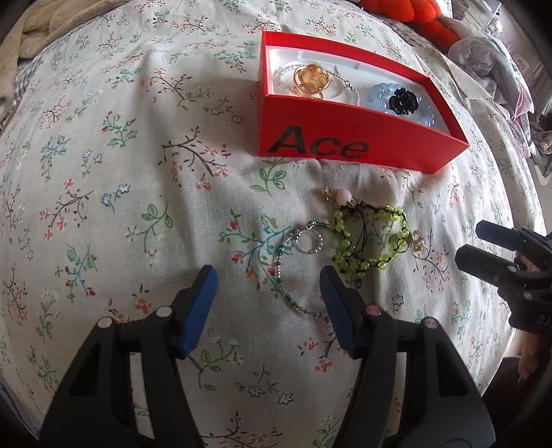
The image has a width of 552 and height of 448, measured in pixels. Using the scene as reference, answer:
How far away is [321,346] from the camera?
110mm

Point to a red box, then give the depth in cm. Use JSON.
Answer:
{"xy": [344, 144], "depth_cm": 13.3}

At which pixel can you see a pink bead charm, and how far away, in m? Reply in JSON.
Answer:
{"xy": [343, 195], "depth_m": 0.142}

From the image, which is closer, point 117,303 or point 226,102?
point 117,303

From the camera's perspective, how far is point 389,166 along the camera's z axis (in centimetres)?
15.6

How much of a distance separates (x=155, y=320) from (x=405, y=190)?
7.33 inches

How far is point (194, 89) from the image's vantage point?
0.519ft

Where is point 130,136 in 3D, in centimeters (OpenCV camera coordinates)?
(-10.8, -6.4, 13.4)

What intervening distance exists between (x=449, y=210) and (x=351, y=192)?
128 mm

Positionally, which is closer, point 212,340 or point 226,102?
point 212,340

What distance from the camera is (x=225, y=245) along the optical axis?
0.12 metres

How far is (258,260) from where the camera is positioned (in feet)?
0.40

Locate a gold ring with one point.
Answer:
(310, 80)

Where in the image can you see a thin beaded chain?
[286,292]

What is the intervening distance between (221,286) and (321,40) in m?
0.20

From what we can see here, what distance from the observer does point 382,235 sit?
0.13 meters

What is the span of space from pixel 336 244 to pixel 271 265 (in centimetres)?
4.6

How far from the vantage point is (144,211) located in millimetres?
120

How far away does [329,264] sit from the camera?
0.13 metres

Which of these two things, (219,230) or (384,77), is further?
(384,77)

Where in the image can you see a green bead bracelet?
(372, 241)

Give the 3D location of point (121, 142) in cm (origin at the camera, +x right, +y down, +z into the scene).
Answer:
(-11.4, -5.9, 13.2)

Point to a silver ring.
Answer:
(309,241)
